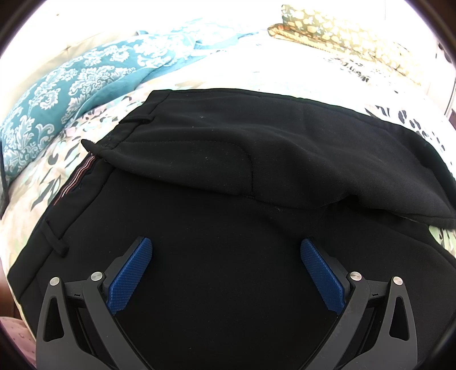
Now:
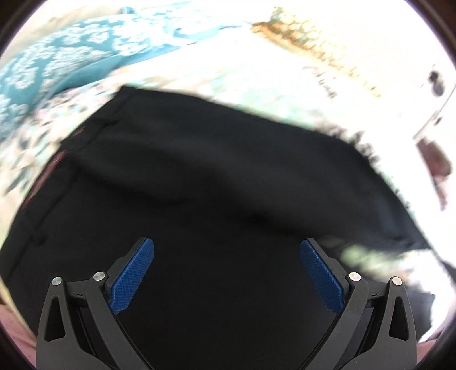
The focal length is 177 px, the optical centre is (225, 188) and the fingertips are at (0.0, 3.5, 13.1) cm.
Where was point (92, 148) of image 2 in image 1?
[125, 146]
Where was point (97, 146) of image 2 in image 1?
[129, 144]
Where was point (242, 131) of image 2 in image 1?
[295, 116]
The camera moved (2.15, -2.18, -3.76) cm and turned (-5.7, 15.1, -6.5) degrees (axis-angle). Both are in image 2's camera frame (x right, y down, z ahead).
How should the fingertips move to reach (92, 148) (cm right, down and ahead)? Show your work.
Match in image 1: (125, 146)
Lens distortion: large, but it mostly cancels out here
With the camera's turn undone = (125, 146) rotated by (5.7, -15.1, 6.5) degrees = (54, 98)
Shift in y = 98 - 148 = -50 px
Pixels from centre = 98 - 188 = -90 px
Depth = (focal length * move down - pixels from centre * move ahead) / shift = (177 * (-2.18) - (-90) * (-3.76)) / (-50) = (-385.86 - 338.4) / (-50) = -724.26 / (-50) = 14.5 cm
Right of the camera ~ -14.2 cm
Down from the camera ~ -4.2 cm
Offset = (right, down, depth) - fingertips = (-14.2, -4.2, 14.5) - (0.0, 3.5, 13.1) = (-14.2, -7.7, 1.4) cm
Is that point where the fingertips would close? no
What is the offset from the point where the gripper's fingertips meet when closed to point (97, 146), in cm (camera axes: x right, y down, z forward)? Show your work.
Match in image 1: (129, 144)
Lens distortion: large, but it mostly cancels out here
With the camera's turn undone = (129, 144) rotated by (5.7, -15.1, 6.5) degrees = (60, 96)
Shift in y = 96 - 146 = -50 px
Pixels from centre = 96 - 188 = -92 px
Depth = (focal length * move down - pixels from centre * move ahead) / shift = (177 * (-2.18) - (-92) * (-3.76)) / (-50) = (-385.86 - 345.92) / (-50) = -731.78 / (-50) = 14.6 cm
Right of the camera ~ -13.6 cm
Down from the camera ~ -4.4 cm
Offset = (right, down, depth) - fingertips = (-13.6, -4.4, 14.6) - (0.0, 3.5, 13.1) = (-13.6, -7.9, 1.5) cm
Is that point where the fingertips would close? no
